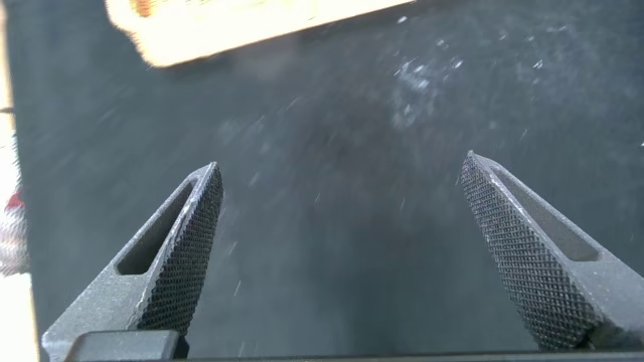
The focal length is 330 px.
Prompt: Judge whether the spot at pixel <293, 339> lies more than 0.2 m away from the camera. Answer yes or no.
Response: yes

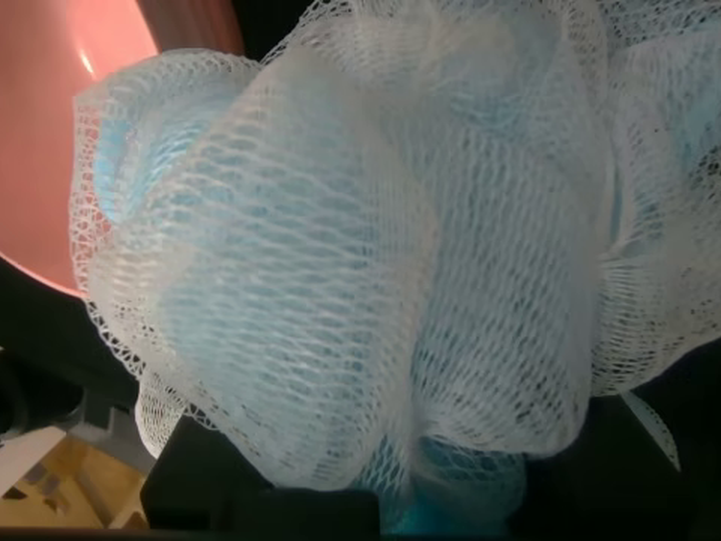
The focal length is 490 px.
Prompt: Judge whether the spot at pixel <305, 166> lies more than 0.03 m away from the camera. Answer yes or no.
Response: yes

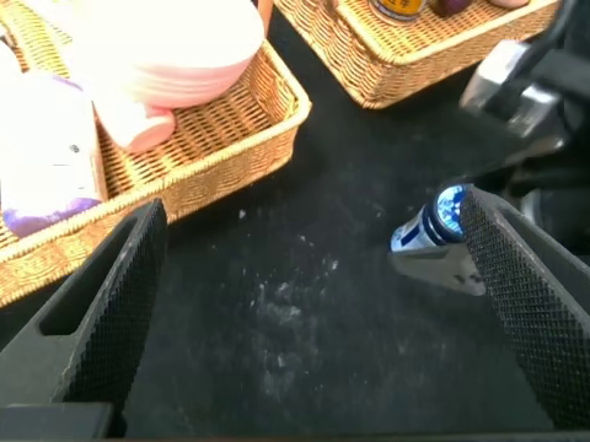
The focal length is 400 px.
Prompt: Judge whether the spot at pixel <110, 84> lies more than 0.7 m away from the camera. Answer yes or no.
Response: no

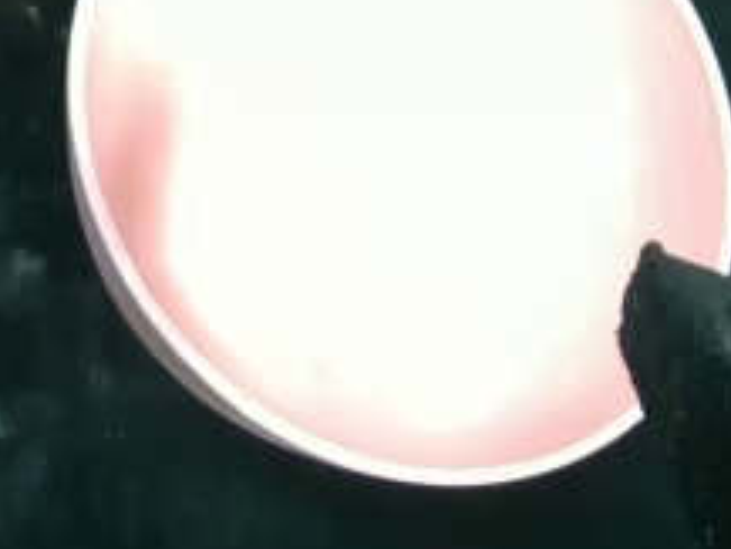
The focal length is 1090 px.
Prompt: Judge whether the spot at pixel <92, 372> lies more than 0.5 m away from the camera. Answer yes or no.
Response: no

